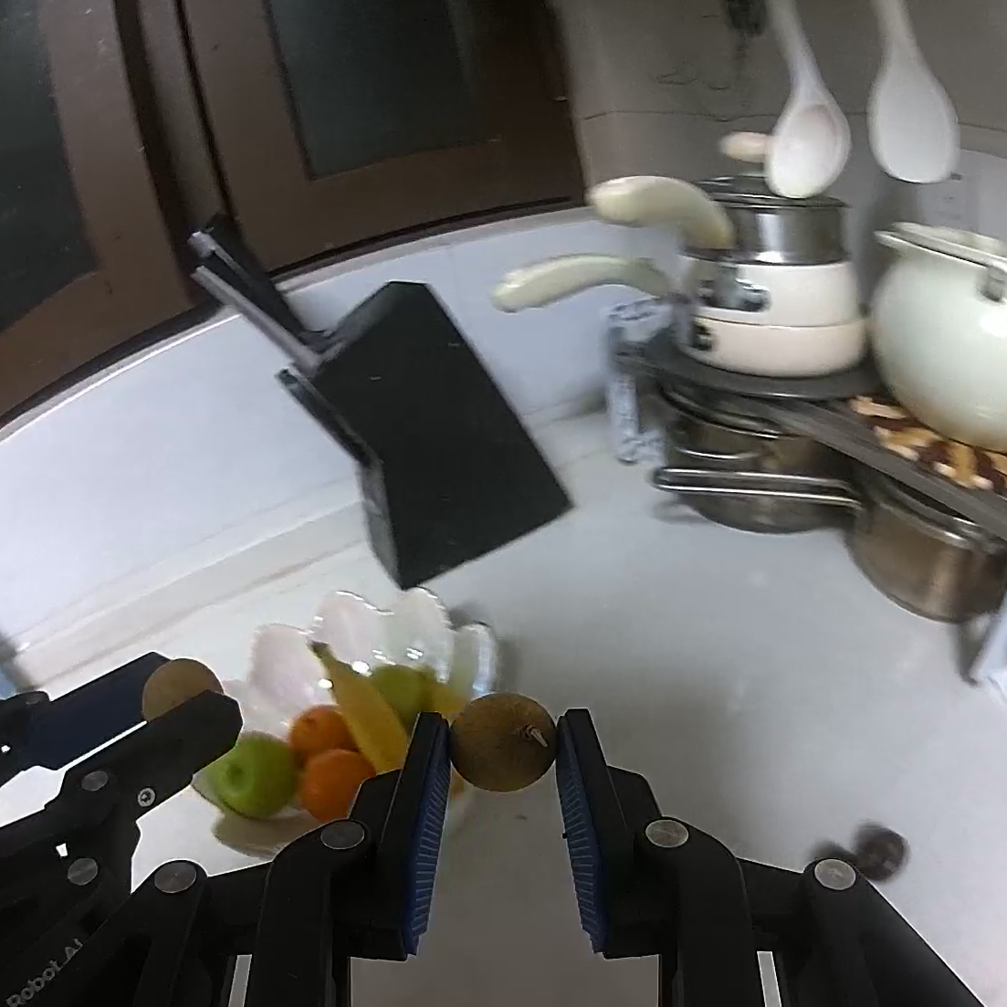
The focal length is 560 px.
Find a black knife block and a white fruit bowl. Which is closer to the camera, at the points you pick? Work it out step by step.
Black knife block: pixel (455, 477), depth ≈ 42.5 cm
White fruit bowl: pixel (282, 683), depth ≈ 35.4 cm
Comparison: 35.4 < 42.5
Closer to the camera: white fruit bowl
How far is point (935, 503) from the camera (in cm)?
27.7
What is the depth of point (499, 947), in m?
0.234
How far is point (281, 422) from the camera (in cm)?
45.4
